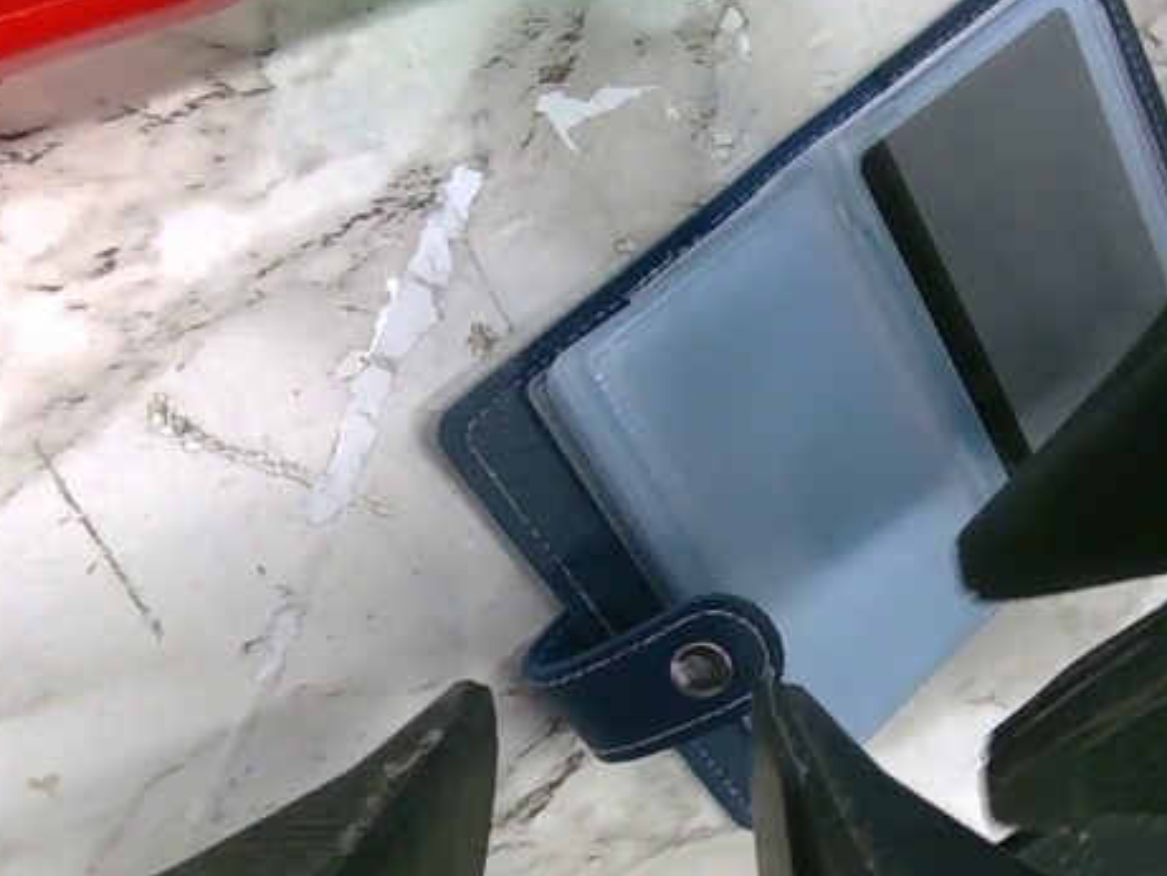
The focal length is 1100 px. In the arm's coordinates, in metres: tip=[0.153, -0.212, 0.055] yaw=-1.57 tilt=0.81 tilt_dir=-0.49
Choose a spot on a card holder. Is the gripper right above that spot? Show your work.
Card holder: at (735, 451)
Going straight down, the gripper lands at: (534, 643)
Error right in the picture ≈ 0.035 m
Error up in the picture ≈ 0.030 m
Picture right, in the arm's axes = (cos(yaw), sin(yaw)) = (cos(-1.57), sin(-1.57)) = (0.001, -1.000)
Picture up, in the arm's axes = (-sin(yaw), cos(yaw)) = (1.000, 0.001)
Move = error right × picture right + error up × picture up = 0.035 × (0.001, -1.000) + 0.030 × (1.000, 0.001) = (0.030, -0.035) m
New position = tip + move = (0.153, -0.212) + (0.030, -0.035) = (0.183, -0.247) m
Length of the move = √(0.030² + (-0.035)²) = 0.046 m
Lined up (within 0.02 m)? 0.046 ≥ 0.02, so no
